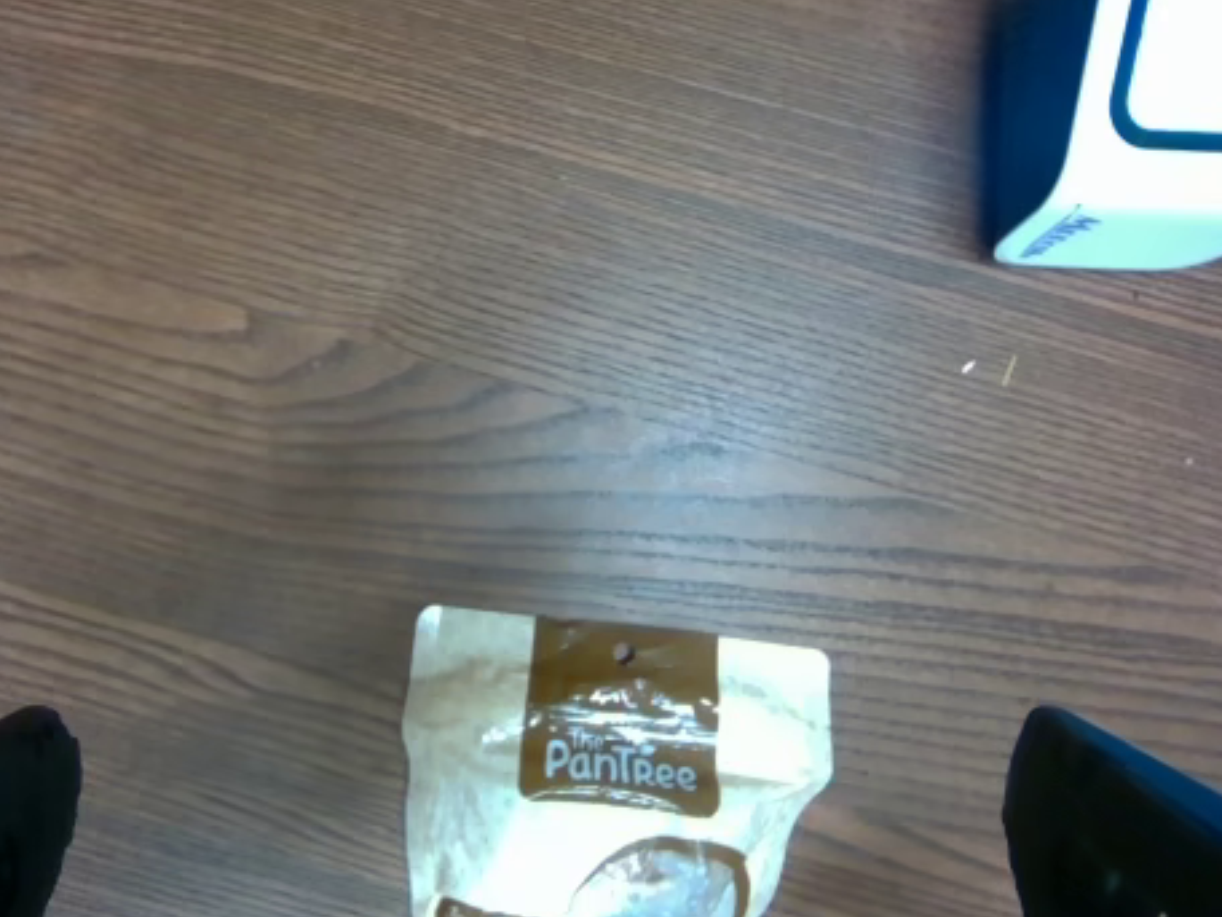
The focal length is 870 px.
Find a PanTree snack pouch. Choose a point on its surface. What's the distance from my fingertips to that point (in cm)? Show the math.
Where the fingertips would meet: at (521, 762), depth ≈ 9.5 cm
PanTree snack pouch: at (617, 744), depth ≈ 31.0 cm
Ahead = object depth - fingertip depth = 31.0 - 9.5 = 21.5 cm
Right of the fingertips ≈ 3.2 cm
Down from the fingertips ≈ 7.0 cm
Straight-line distance = √(ahead² + right² + down²) = √(21.5² + 3.2² + 7.0²) = 22.8 cm
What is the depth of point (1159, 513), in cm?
33.8
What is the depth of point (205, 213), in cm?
33.4
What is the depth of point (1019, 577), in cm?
33.5
